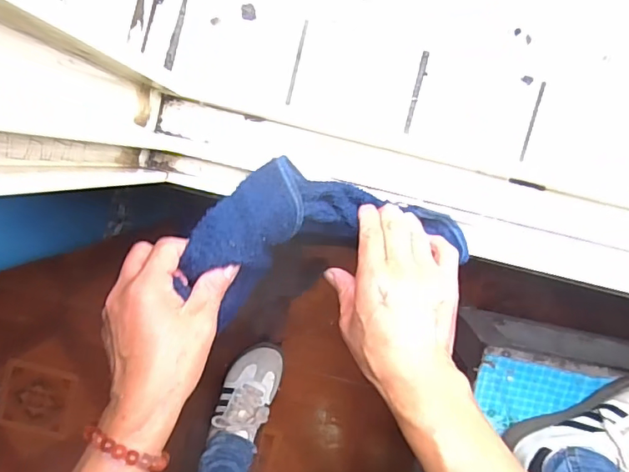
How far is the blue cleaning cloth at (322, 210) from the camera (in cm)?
40.3
